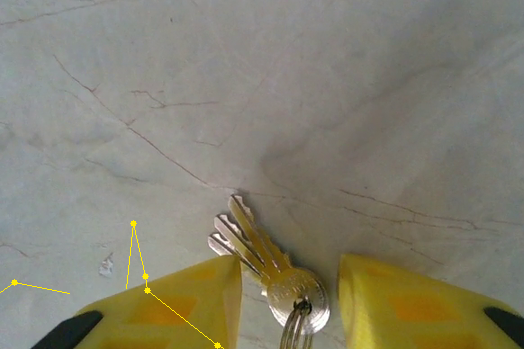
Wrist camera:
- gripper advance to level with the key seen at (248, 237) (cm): 0.8
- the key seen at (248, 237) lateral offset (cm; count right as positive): -1.2
